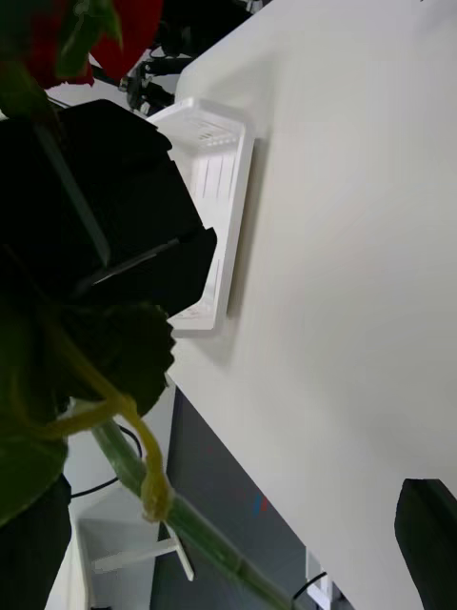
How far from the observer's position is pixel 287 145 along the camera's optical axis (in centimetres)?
52.5

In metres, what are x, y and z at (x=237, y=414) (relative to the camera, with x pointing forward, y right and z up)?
(0.629, 0.023, -0.181)

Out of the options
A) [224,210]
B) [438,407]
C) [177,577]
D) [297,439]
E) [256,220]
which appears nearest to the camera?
[438,407]

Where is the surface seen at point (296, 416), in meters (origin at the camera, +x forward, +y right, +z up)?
(0.496, 0.097, -0.145)

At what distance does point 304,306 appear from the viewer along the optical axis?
19.17 inches

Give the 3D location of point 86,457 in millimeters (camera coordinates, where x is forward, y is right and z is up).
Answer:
(2623, -970, -1069)

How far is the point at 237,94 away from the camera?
2.133 ft

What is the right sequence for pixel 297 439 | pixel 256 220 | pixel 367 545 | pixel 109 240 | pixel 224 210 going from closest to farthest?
pixel 109 240 < pixel 367 545 < pixel 297 439 < pixel 256 220 < pixel 224 210

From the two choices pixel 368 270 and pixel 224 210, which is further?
pixel 224 210

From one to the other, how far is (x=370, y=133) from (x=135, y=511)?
329.9 centimetres

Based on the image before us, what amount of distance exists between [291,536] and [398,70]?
6.013 ft

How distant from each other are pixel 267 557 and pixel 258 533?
0.111m

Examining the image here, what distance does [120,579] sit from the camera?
306.1 cm

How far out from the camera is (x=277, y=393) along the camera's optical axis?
533 mm

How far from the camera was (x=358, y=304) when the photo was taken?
0.408m

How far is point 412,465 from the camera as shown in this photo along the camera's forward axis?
1.141 feet

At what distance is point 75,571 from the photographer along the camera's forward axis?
252.6 centimetres

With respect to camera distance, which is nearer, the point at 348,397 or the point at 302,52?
the point at 348,397

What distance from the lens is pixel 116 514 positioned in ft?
9.555

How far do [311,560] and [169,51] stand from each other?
1.809m

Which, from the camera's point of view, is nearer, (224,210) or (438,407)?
(438,407)

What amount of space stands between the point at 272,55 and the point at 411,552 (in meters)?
0.643

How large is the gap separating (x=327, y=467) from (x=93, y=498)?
284.2 centimetres
